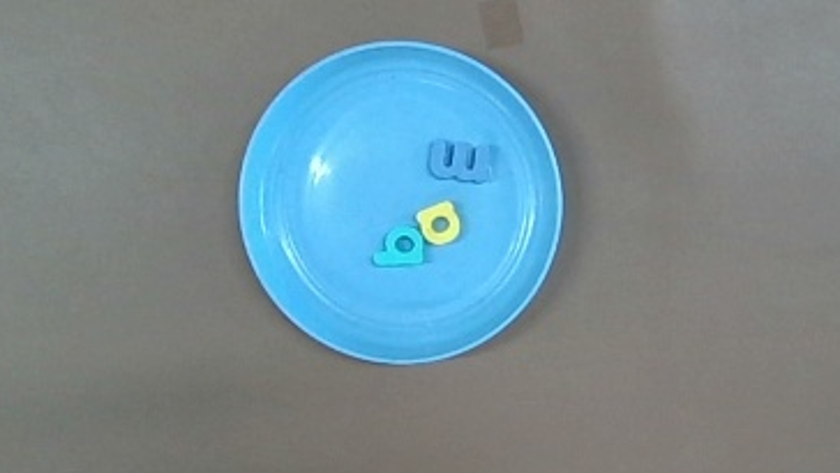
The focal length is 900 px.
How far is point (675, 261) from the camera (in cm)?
57.8
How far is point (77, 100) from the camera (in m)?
0.563
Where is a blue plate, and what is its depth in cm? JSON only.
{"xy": [310, 236], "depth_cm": 56.7}
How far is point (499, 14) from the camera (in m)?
0.561
